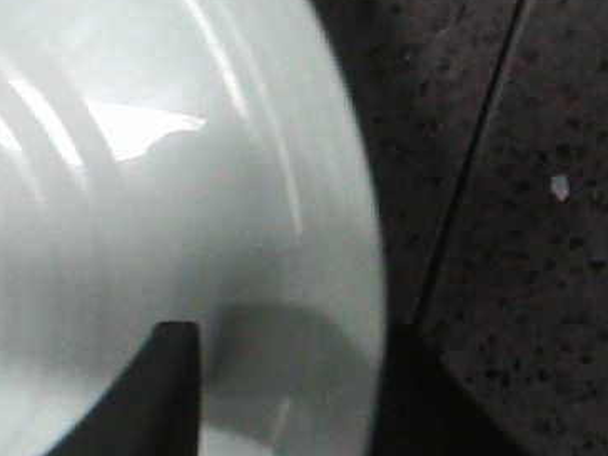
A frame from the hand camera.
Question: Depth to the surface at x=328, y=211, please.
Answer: It's 4.3 inches away.

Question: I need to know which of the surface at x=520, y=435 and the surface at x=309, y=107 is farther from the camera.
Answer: The surface at x=520, y=435, I'd say.

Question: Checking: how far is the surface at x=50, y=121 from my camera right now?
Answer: 4.6 inches.

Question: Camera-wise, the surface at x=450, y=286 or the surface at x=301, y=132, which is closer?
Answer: The surface at x=301, y=132 is closer.

